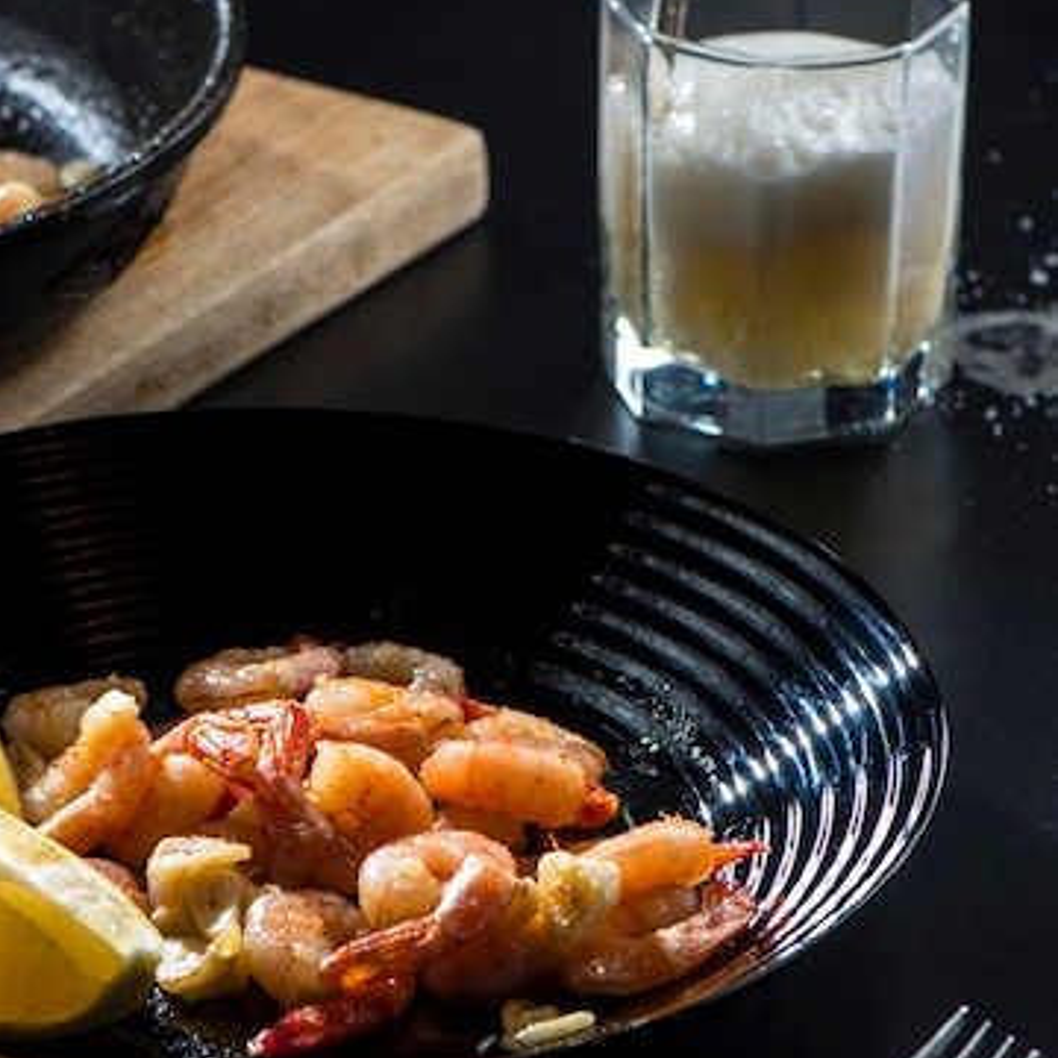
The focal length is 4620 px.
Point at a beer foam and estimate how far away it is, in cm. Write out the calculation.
Pixel: (794, 104)
Opposite edges: (653, 116), (953, 95)
Apparent size = √((953 − 653)² + (116 − 95)²) = 301 px
True size ≈ 6.4 cm
Depth = focal length × true size / apparent size = 4620 × 6.4 / 301 = 98.2 cm
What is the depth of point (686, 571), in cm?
91.3
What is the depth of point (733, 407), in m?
1.02
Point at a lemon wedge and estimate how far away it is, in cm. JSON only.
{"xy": [7, 936], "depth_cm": 78.6}
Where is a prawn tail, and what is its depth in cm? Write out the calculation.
Pixel: (333, 1018)
Opposite edges: (248, 1050), (415, 988)
Apparent size = √((415 − 248)² + (1050 − 988)²) = 178 px
True size ≈ 3.1 cm
Depth = focal length × true size / apparent size = 4620 × 3.1 / 178 = 80.5 cm
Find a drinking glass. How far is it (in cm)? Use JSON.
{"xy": [783, 183], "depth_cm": 97.9}
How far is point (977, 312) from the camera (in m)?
1.08
